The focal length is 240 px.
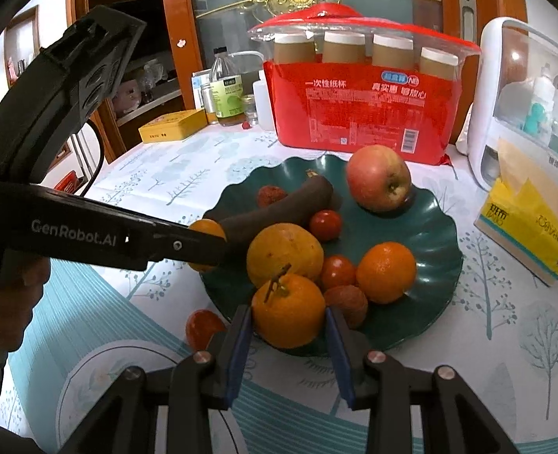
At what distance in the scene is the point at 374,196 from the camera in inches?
8.46

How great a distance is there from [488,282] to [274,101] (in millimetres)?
369

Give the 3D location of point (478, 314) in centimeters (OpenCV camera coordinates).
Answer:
(17.2, 7.1, 14.2)

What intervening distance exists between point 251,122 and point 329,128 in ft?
0.805

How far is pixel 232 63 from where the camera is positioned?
450mm

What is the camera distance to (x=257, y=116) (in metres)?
0.506

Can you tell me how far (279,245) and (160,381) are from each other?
109 millimetres

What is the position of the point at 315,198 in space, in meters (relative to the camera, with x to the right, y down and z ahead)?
(0.035, -0.027, 0.225)

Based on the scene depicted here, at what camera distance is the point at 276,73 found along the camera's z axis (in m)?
0.290

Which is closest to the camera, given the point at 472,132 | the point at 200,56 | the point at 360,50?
the point at 360,50

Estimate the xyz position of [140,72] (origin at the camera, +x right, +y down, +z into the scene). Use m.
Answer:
(-0.931, -1.060, 1.155)

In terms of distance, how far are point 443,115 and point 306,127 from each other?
21.0 cm

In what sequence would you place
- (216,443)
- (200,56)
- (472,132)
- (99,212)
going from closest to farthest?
(99,212) < (216,443) < (472,132) < (200,56)

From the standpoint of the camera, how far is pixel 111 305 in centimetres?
19.5

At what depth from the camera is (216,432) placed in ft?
0.364

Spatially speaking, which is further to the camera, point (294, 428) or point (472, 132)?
point (472, 132)

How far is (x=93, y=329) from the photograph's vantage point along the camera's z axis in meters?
0.173

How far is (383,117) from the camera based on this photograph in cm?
29.2

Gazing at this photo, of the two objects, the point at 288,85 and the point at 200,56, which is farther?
the point at 200,56

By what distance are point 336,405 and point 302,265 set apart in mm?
98

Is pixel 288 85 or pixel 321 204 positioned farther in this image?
pixel 288 85

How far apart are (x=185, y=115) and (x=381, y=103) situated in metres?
0.459

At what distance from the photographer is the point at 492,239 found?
0.648ft
